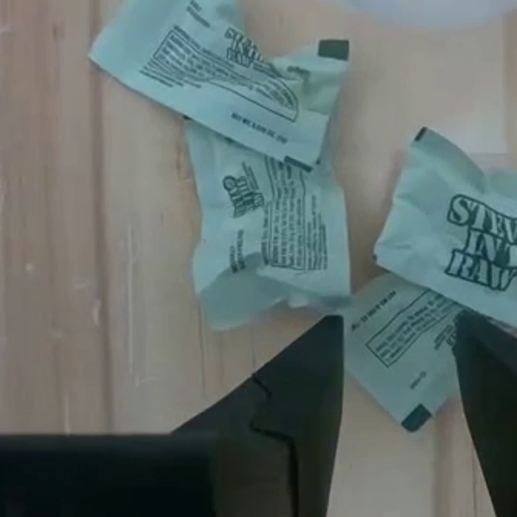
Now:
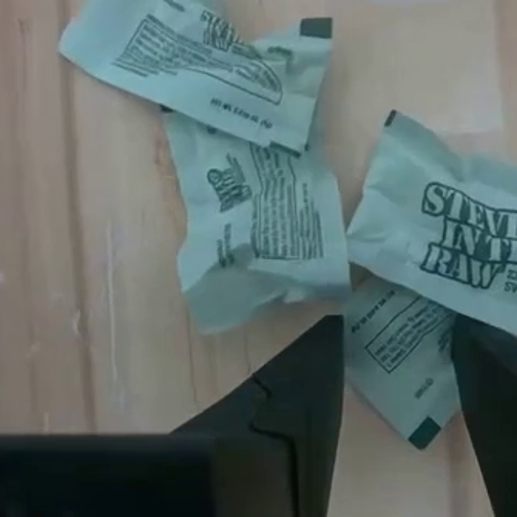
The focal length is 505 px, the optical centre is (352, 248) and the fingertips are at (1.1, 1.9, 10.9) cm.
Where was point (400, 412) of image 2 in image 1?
[395, 401]
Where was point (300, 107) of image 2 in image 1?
[314, 124]
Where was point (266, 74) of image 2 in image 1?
[284, 92]
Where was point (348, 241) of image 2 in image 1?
[354, 252]
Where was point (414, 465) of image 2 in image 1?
[404, 447]
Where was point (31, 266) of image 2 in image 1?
[57, 259]
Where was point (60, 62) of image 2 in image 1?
[91, 67]
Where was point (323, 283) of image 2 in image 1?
[325, 292]
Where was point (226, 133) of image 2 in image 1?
[243, 145]
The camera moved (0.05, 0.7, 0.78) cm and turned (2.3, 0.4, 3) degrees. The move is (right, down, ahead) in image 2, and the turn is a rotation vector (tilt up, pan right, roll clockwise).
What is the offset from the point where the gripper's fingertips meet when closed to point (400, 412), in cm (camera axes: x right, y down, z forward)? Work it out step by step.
In image 1: (395, 401)
Lens distortion: small
Without the rotation = (395, 401) rotated by (-2.3, -0.4, -3) degrees = (401, 421)
Disparity in y = 421 - 412 = 9 px, too small to triangulate
Depth ≈ 11.2 cm
Right of the camera = (x - centre x) * depth / focal length = (400 - 352) * 11.2 / 505 = 1.1 cm
Down from the camera = (y - centre y) * depth / focal length = (412 - 248) * 11.2 / 505 = 3.6 cm
Offset = (right, down, depth) - fingertips = (1.1, 3.6, 11.2) - (1.1, 1.9, 10.9) = (0.0, 1.7, 0.3) cm
Between the fingers? maybe
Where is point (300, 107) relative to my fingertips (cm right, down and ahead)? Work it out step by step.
In image 1: (314, 124)
Lens distortion: small
Without the rotation = (314, 124) rotated by (-2.3, -0.4, -3) degrees = (305, 147)
Disparity in y = 147 - 107 = 40 px
Pixels from centre = 147 - 248 = -101 px
Depth = (focal length * move down - pixels from centre * move ahead) / disparity = (505 * 0.7 - (-101) * 0.78) / 40 = (353.5 - (-78.78)) / 40 = 432.28 / 40 = 10.8 cm
Right of the camera = (x - centre x) * depth / focal length = (300 - 352) * 10.8 / 505 = -1.1 cm
Down from the camera = (y - centre y) * depth / focal length = (107 - 248) * 10.8 / 505 = -3.0 cm
Offset = (right, down, depth) - fingertips = (-1.1, -3.0, 10.8) - (1.1, 1.9, 10.9) = (-2.2, -4.9, -0.1) cm
Between the fingers? no
